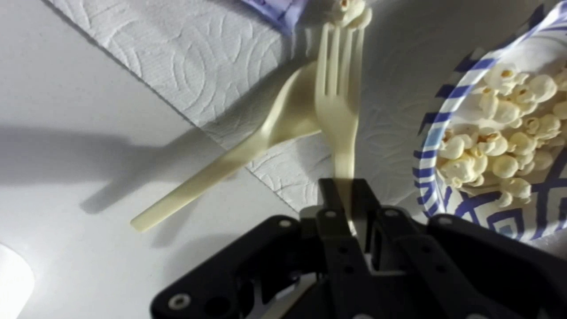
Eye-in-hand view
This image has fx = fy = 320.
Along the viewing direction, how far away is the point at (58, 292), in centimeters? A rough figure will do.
23cm.
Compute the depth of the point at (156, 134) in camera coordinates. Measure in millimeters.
179mm.
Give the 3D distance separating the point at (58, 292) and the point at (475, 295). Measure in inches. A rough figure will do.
10in.
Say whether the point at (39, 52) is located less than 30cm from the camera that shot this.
Yes.
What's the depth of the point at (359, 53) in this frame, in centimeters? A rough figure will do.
16cm.
